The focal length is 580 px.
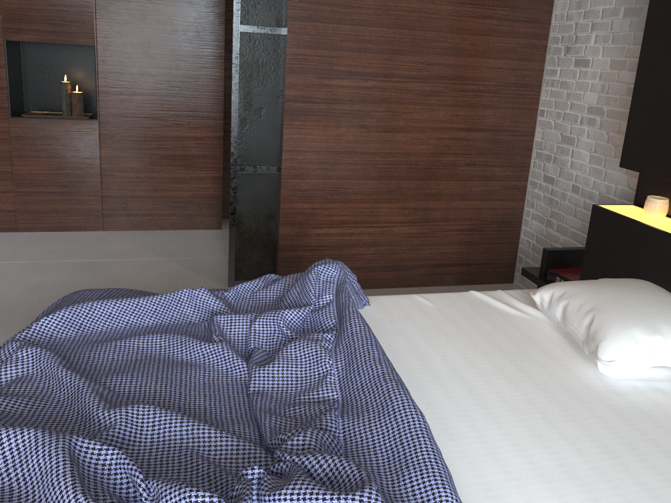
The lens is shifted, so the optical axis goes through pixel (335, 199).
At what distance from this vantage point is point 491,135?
338 centimetres

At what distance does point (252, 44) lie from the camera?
3.02m

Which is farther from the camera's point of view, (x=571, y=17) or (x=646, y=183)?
(x=571, y=17)

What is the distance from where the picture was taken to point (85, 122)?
13.0 feet

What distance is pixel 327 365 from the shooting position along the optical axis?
1448 millimetres

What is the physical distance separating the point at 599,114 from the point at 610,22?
1.46 feet

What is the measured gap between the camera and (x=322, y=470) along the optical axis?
1011 mm

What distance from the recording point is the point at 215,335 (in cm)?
161

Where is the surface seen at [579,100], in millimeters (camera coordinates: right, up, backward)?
(1291, 526, -3062)

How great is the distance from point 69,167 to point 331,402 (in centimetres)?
332

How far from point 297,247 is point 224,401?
1.88m

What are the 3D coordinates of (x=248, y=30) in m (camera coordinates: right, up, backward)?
(-0.45, 0.88, -3.00)

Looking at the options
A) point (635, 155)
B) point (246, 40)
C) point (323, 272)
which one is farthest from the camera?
point (246, 40)

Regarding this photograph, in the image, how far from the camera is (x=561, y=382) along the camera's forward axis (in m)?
1.70

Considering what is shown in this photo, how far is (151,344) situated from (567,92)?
2561 mm

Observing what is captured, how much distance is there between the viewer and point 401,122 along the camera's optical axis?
323cm

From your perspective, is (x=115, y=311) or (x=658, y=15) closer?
(x=115, y=311)

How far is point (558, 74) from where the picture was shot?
10.6 ft

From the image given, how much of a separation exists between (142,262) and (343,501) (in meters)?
3.00

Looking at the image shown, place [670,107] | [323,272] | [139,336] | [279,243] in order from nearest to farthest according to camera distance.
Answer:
[139,336] → [323,272] → [670,107] → [279,243]

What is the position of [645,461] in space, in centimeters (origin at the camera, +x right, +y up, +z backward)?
(74, -62, -138)

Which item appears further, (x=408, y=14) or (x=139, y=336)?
(x=408, y=14)

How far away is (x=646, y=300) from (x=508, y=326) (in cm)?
45
